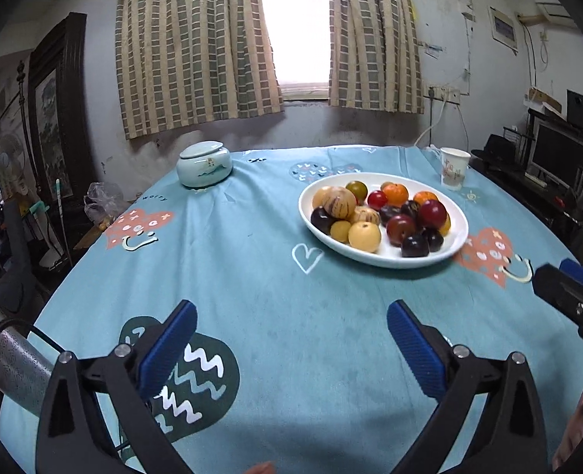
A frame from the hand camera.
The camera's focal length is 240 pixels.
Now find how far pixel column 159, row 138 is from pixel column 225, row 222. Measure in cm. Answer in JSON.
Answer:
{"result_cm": 107.0}
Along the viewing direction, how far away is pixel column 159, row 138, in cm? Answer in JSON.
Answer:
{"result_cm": 106.9}
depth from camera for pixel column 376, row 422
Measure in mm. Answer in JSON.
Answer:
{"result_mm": 126}
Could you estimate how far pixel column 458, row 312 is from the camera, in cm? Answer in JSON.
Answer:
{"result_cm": 19.4}
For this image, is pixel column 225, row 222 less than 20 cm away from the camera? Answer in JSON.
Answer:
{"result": false}
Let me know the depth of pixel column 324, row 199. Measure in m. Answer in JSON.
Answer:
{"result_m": 0.295}
